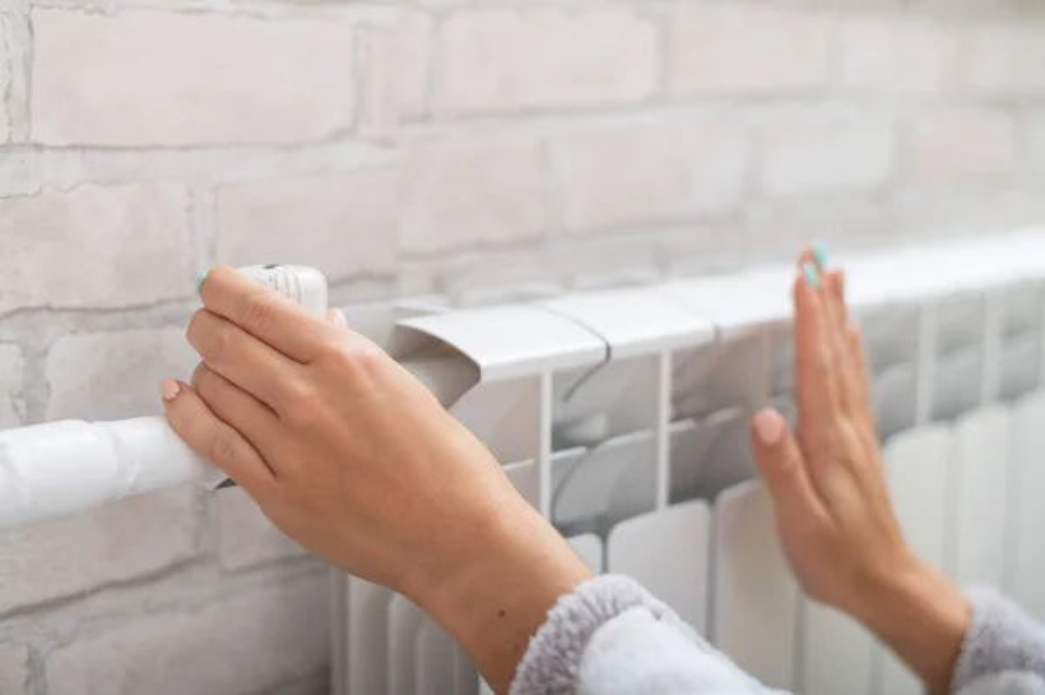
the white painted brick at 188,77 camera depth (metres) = 1.113
